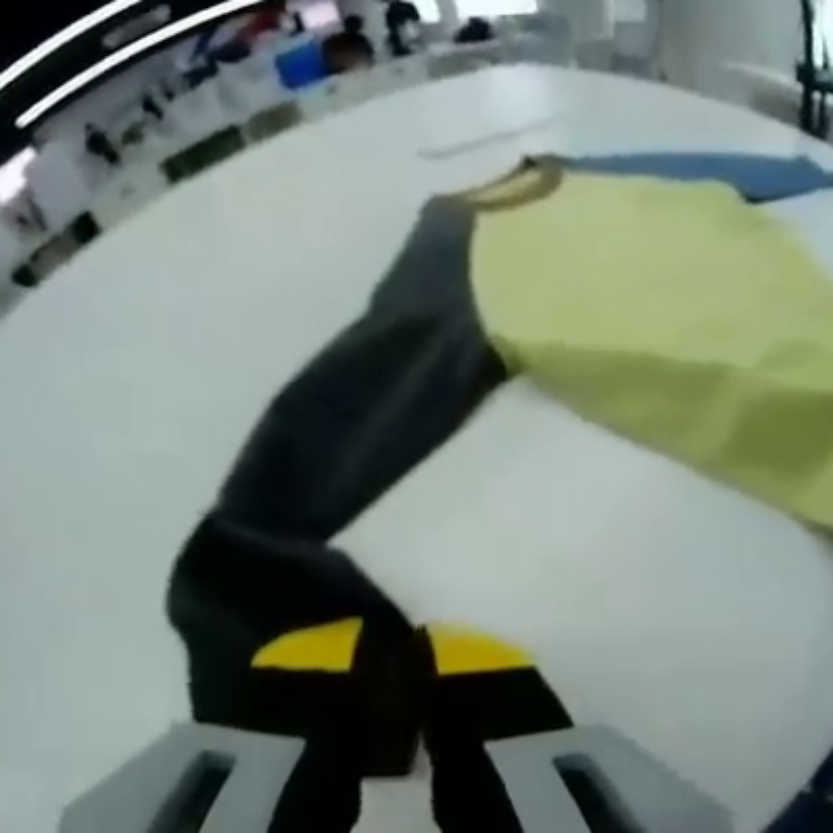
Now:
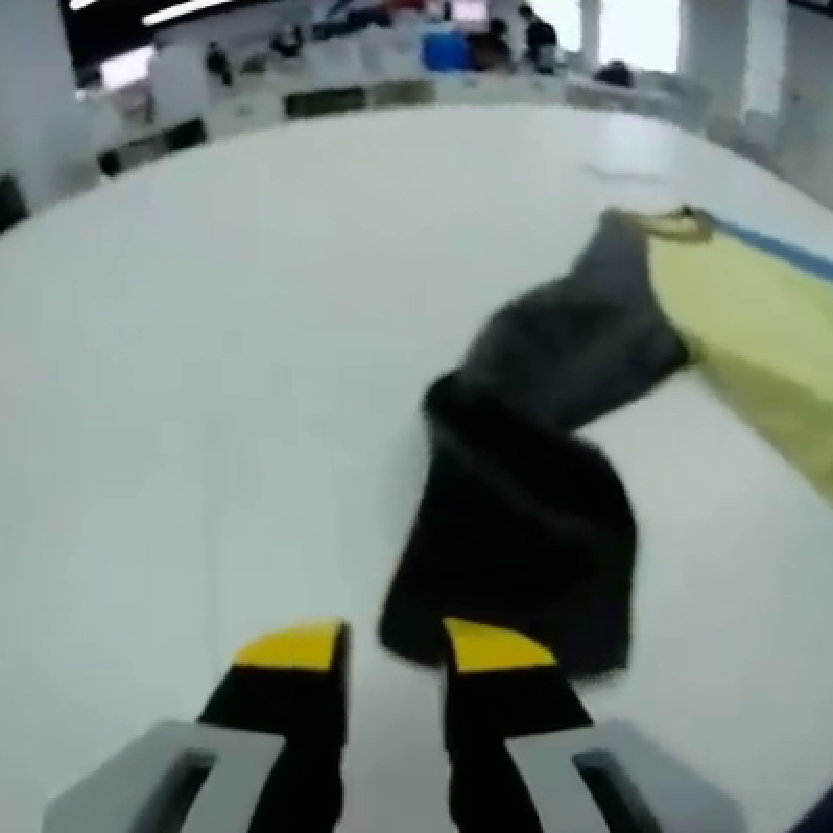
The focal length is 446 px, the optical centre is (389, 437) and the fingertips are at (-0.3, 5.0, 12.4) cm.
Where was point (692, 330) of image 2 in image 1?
[505, 331]
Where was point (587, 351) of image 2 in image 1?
[388, 398]
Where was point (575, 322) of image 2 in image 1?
[382, 360]
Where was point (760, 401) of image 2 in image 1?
[608, 391]
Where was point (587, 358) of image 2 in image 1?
[384, 409]
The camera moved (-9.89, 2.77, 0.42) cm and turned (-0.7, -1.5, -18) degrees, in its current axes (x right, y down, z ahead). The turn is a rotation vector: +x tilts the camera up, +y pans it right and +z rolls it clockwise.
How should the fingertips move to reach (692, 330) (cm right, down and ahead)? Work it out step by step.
In image 1: (505, 331)
Lens distortion: too large to triangulate
Depth by eye ≈ 21.5 cm
Right of the camera ≈ 18.1 cm
Down from the camera ≈ -6.3 cm
Offset = (right, down, depth) − fingertips = (18.1, -6.3, 21.5) − (-0.3, 5.0, 12.4) = (18.4, -11.3, 9.1) cm
Between the fingers? no
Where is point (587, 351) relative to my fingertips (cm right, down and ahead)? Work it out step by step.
In image 1: (388, 398)
Lens distortion: too large to triangulate
Depth by eye ≈ 21.9 cm
Right of the camera ≈ 10.6 cm
Down from the camera ≈ -4.6 cm
Offset = (right, down, depth) − fingertips = (10.6, -4.6, 21.9) − (-0.3, 5.0, 12.4) = (10.9, -9.6, 9.5) cm
Between the fingers? no
